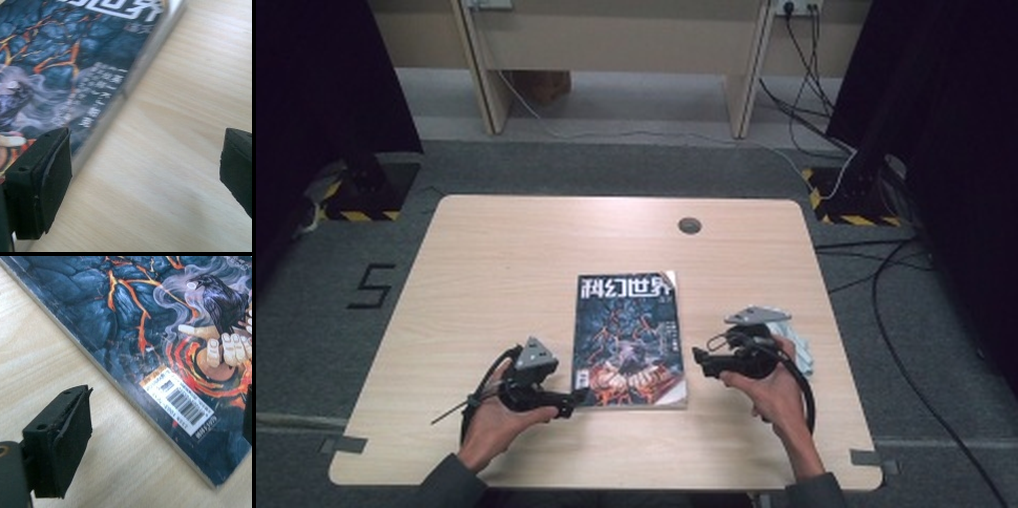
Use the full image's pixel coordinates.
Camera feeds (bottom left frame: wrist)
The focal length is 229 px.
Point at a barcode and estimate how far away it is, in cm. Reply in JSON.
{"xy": [180, 402], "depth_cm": 12.3}
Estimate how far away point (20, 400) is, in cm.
12.2
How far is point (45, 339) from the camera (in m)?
0.142
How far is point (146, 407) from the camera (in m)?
0.121
